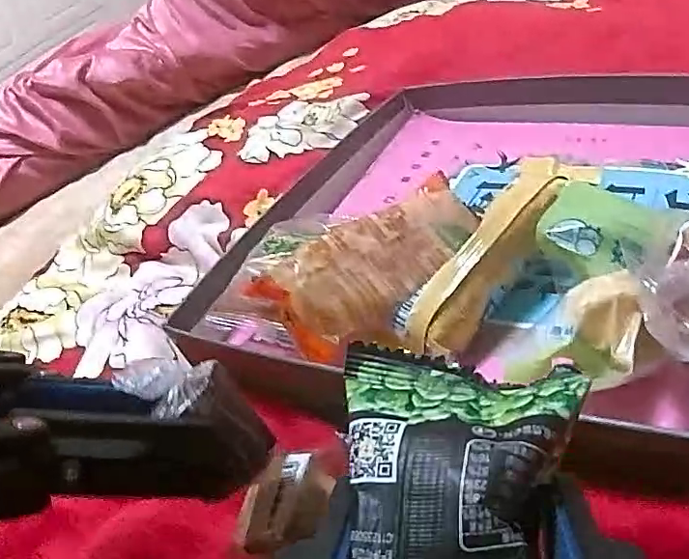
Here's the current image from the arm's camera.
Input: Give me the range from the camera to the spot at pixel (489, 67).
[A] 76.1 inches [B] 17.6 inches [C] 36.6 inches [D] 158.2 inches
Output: B
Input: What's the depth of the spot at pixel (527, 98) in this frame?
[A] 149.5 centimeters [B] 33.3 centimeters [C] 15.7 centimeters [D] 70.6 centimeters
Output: B
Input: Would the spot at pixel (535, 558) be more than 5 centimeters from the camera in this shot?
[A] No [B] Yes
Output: B
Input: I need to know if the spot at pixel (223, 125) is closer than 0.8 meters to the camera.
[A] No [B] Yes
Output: B
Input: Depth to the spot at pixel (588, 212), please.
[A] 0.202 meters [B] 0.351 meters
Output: A
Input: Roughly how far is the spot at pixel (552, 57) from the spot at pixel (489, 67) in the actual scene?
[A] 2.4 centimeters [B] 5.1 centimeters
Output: B
